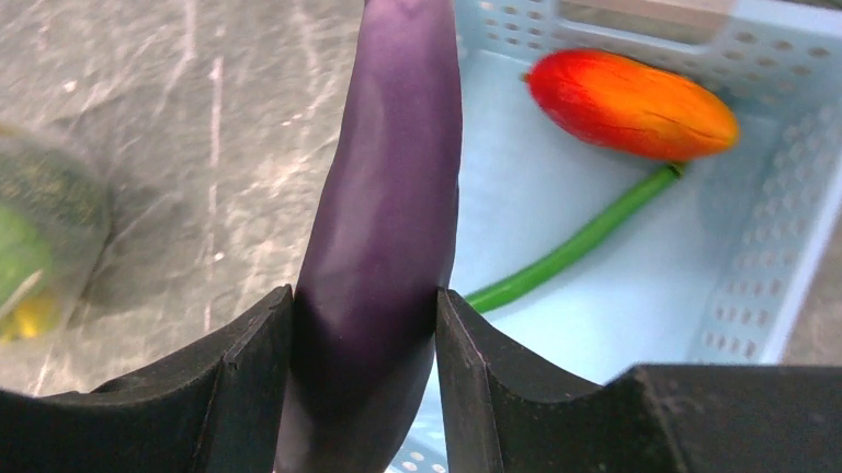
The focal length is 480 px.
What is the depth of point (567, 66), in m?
0.270
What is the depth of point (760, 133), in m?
0.276
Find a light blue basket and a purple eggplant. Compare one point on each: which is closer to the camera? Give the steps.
Light blue basket: at (685, 292), depth ≈ 27.7 cm
Purple eggplant: at (378, 260), depth ≈ 13.3 cm
Comparison: 13.3 < 27.7
Closer to the camera: purple eggplant
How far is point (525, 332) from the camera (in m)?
0.303
